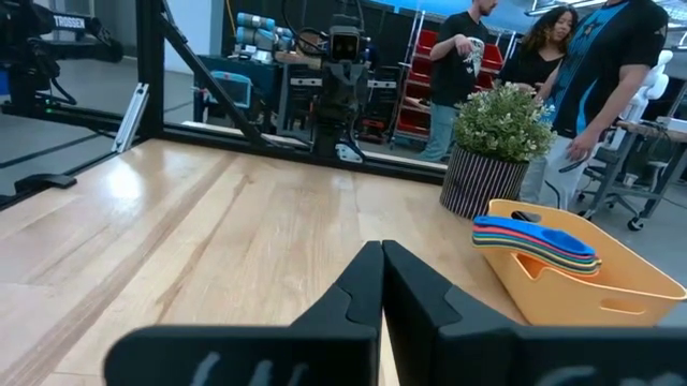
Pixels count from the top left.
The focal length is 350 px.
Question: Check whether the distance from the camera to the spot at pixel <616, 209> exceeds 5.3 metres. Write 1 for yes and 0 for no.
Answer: 0

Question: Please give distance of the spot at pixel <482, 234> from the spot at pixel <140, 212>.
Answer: 0.431 metres

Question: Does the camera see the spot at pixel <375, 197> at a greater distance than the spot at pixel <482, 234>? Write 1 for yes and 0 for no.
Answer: 1

